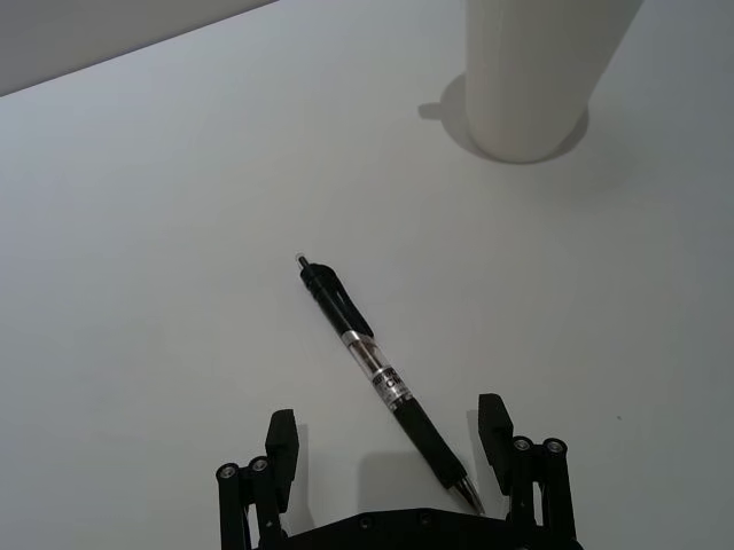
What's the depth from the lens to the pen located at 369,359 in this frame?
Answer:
22.6 cm
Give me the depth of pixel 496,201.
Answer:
26.7 cm
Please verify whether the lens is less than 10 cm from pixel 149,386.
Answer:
Nope
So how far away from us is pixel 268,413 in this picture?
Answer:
21.9 cm
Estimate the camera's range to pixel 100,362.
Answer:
22.6 cm
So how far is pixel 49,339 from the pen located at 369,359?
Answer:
16.4 cm
